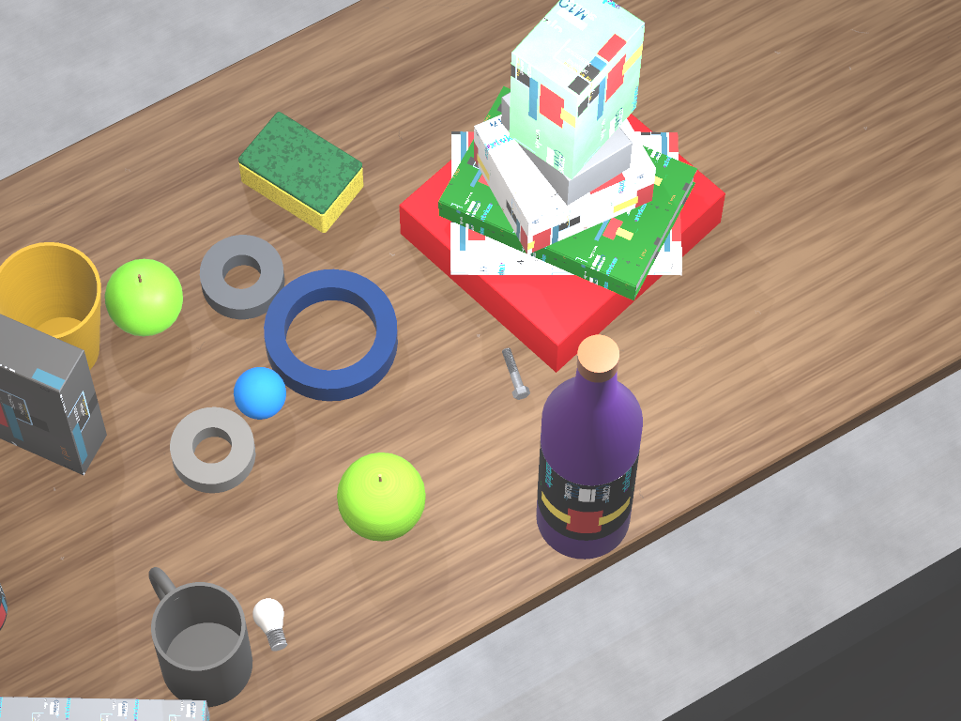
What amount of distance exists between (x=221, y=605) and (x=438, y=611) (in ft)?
0.579

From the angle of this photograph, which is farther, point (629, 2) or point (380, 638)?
point (629, 2)

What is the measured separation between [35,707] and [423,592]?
31.9cm

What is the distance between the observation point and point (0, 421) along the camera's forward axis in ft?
7.731

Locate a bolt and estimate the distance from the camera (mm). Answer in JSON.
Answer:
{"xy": [515, 375], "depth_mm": 2409}

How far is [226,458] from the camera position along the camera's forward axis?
7.764ft

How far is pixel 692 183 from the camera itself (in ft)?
7.959

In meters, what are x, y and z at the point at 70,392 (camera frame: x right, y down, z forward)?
(-0.316, 0.025, 2.262)

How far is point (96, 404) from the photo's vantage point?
233.4 cm

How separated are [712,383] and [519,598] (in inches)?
9.76

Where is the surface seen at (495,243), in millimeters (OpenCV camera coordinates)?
(12, -96, 2404)

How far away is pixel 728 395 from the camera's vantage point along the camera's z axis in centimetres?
241.4

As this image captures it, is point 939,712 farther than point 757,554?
No

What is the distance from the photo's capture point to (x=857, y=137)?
2.520 meters

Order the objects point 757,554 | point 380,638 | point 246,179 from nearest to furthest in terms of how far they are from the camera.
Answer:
point 380,638, point 246,179, point 757,554

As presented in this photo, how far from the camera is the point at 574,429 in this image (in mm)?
2164

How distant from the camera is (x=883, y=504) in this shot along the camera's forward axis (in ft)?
10.324

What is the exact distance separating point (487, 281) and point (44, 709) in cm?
49.7
